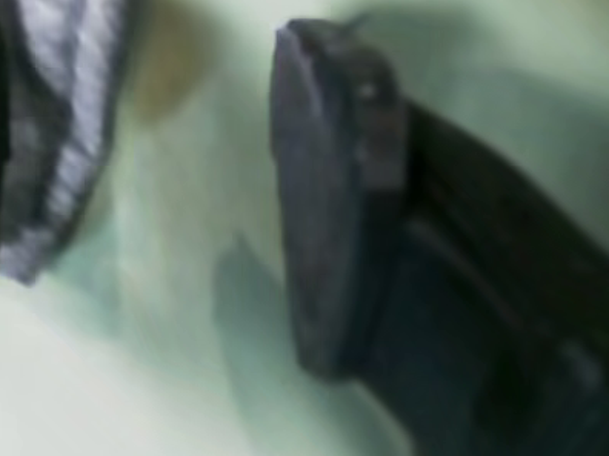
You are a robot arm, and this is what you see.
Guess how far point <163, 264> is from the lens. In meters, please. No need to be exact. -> 0.16 m
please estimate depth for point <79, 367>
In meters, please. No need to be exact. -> 0.18 m
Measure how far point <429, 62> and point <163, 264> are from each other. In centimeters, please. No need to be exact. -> 6 cm
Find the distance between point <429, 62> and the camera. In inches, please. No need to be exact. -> 5 in
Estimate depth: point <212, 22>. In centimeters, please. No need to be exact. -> 14 cm
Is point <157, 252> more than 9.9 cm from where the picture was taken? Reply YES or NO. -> YES
